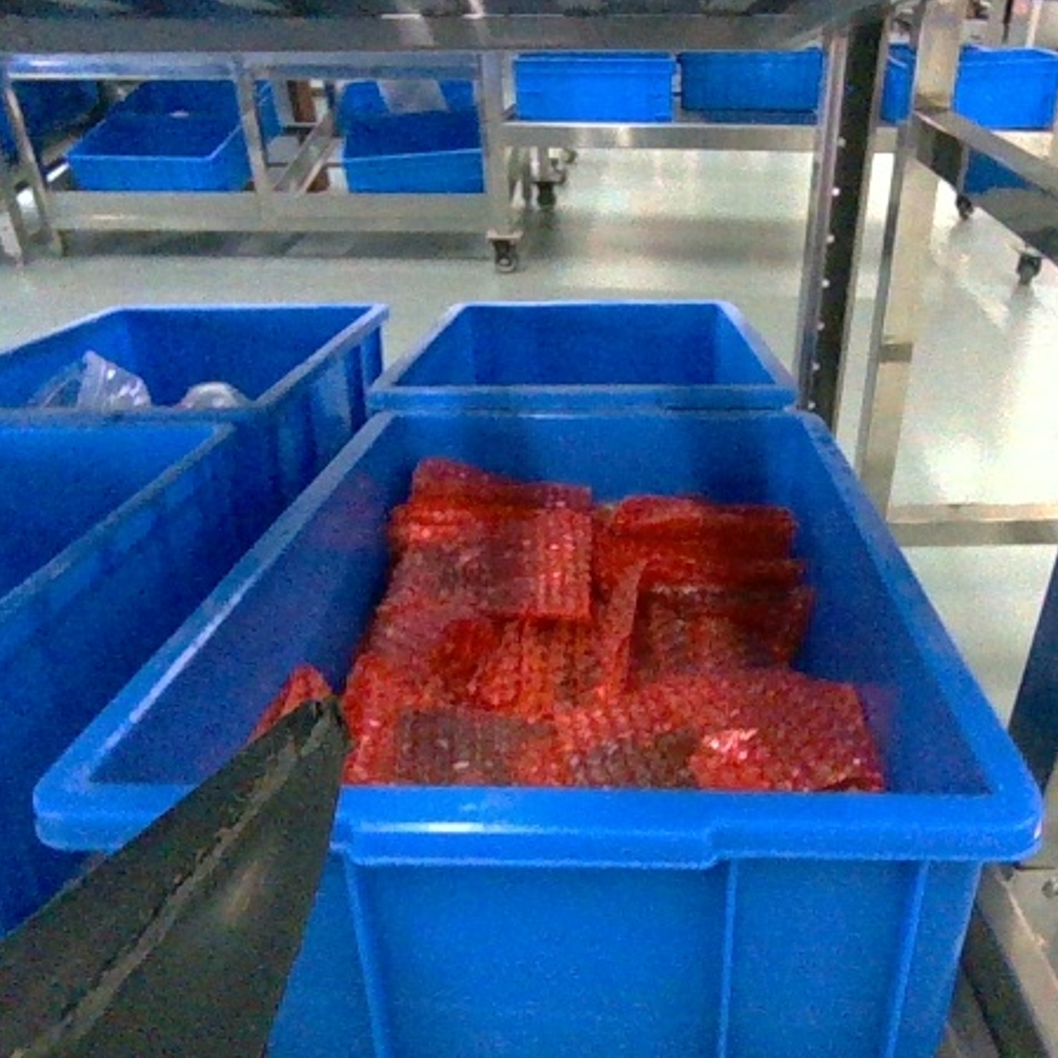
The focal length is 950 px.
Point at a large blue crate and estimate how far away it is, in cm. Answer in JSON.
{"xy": [677, 352], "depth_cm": 119.7}
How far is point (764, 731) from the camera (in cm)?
46.0
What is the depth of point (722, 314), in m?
1.137
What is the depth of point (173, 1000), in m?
0.067
